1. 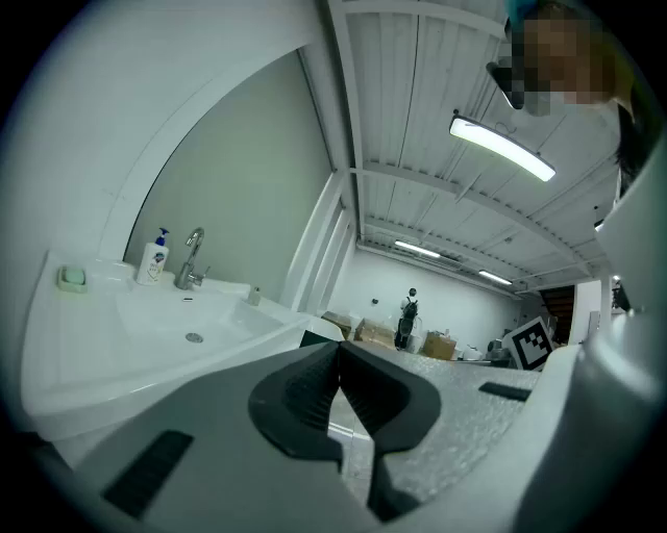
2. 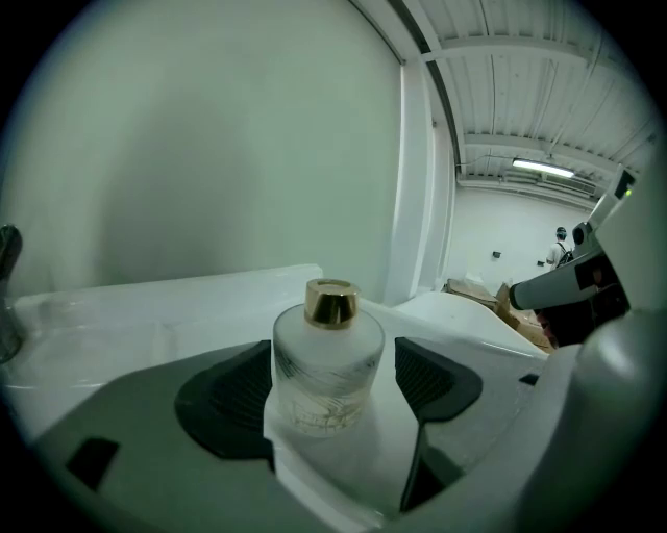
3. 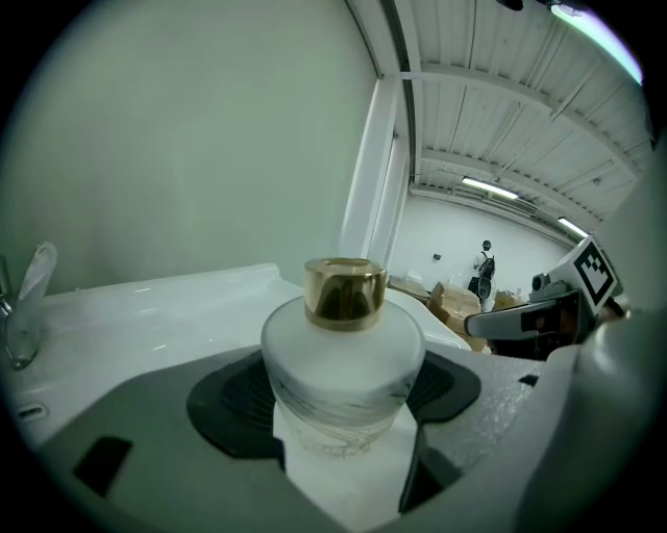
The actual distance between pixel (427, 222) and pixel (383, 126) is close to 3.5 meters.
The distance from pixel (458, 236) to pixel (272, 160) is 4.7 meters.
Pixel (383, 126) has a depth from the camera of 1.0 meters.
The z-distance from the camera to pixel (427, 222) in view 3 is 3.8 meters.
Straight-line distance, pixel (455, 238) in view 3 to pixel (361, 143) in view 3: 3.9 meters.
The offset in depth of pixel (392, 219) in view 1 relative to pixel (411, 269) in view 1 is -1.0 meters.
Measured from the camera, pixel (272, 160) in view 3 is 0.5 meters away.
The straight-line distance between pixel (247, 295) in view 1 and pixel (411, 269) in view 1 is 4.8 meters.
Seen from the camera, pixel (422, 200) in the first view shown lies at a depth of 2.5 meters.
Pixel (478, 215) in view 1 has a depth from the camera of 2.2 meters.
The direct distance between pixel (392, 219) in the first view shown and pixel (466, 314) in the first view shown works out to 3.9 meters.
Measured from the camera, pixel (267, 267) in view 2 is 0.4 meters away.
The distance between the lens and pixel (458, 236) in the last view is 3.5 meters.
